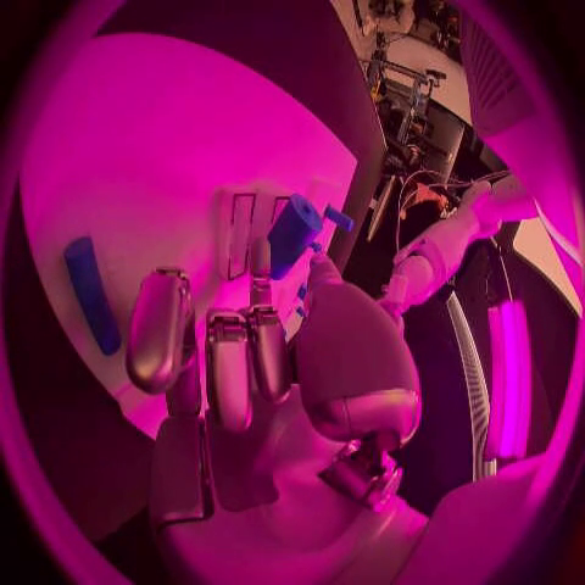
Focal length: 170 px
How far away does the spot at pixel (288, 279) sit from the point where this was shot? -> 9.3 in.
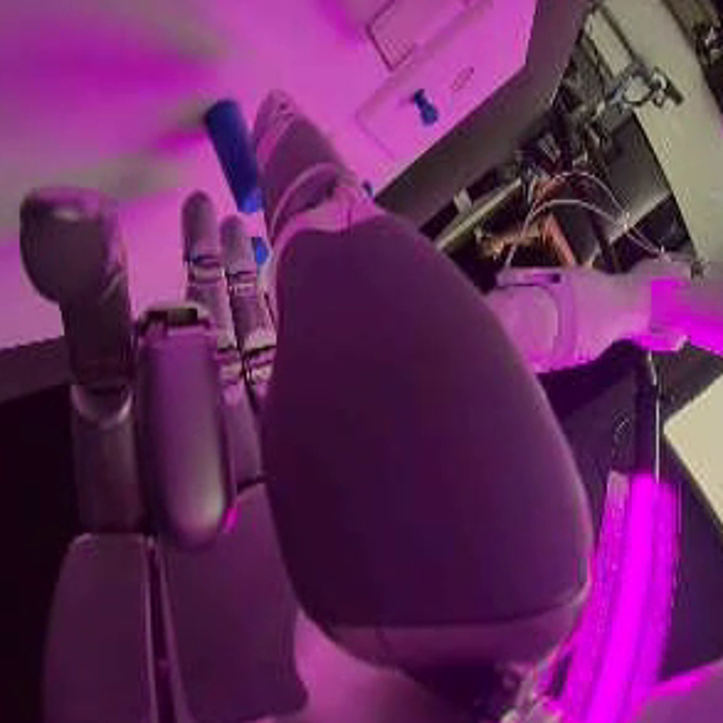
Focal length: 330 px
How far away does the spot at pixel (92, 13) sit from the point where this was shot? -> 2.0 in.
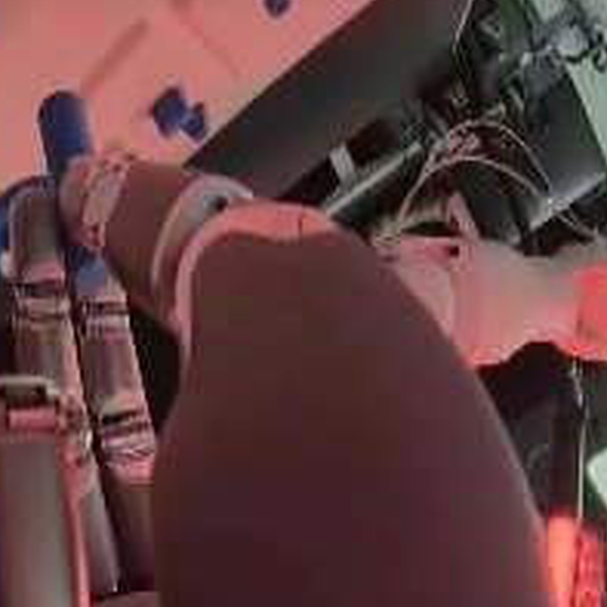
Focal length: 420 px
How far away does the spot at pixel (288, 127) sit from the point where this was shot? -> 18.4 in.
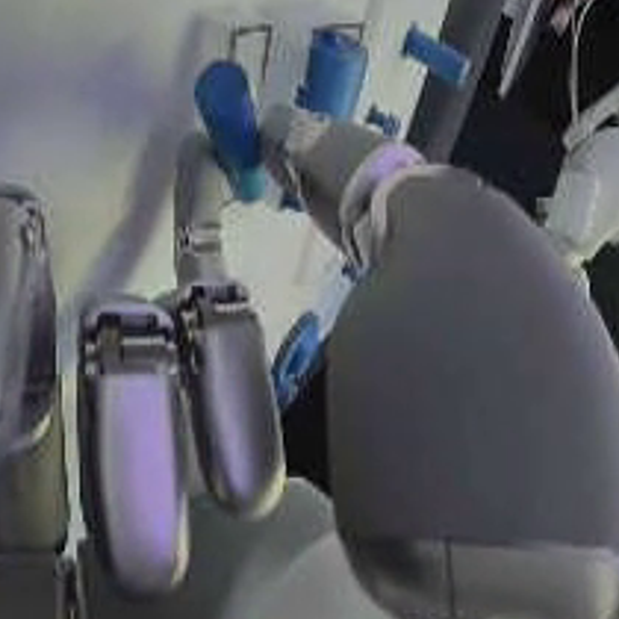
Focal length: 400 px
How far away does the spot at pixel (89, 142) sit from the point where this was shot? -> 3.7 in.
